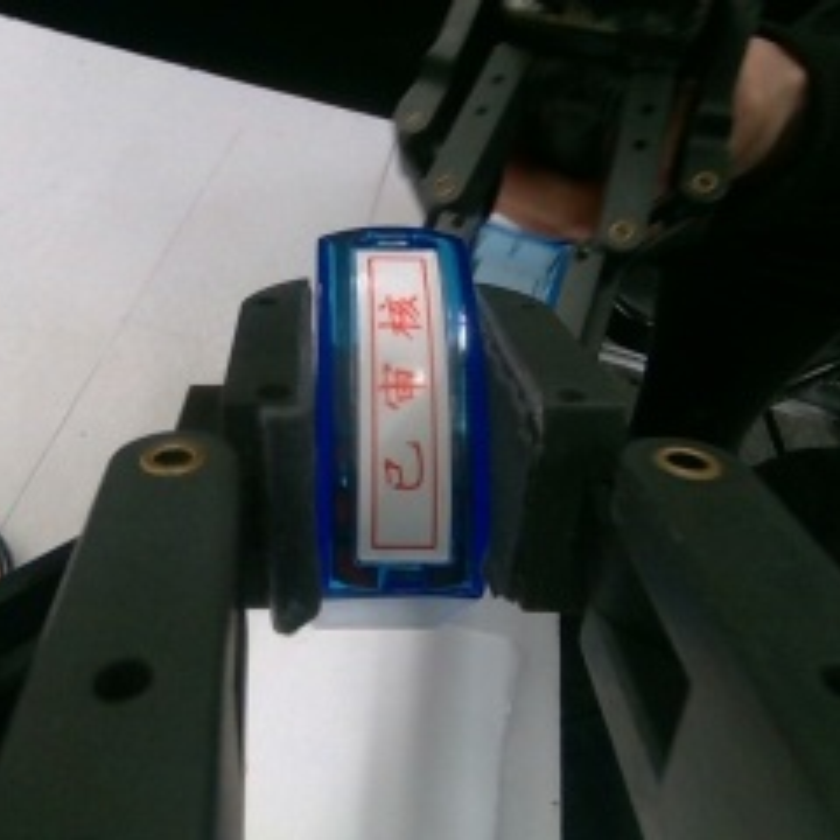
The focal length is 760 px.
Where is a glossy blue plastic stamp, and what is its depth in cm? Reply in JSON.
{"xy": [400, 358], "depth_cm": 10.3}
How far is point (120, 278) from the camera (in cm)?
35.4
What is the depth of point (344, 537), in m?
0.100
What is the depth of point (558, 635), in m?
0.273
